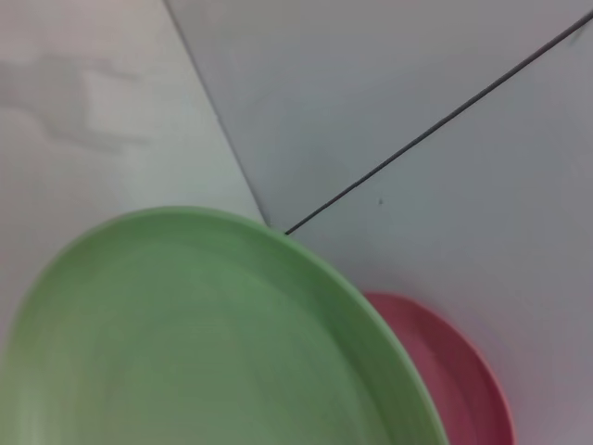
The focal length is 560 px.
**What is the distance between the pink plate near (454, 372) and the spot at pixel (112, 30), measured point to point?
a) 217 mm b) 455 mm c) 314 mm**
b) 455 mm

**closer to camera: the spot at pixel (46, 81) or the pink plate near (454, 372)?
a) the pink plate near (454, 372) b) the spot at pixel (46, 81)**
a) the pink plate near (454, 372)

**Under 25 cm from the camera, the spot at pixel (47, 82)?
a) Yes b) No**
b) No

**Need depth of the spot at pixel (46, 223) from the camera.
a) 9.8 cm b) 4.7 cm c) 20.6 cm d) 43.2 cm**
d) 43.2 cm

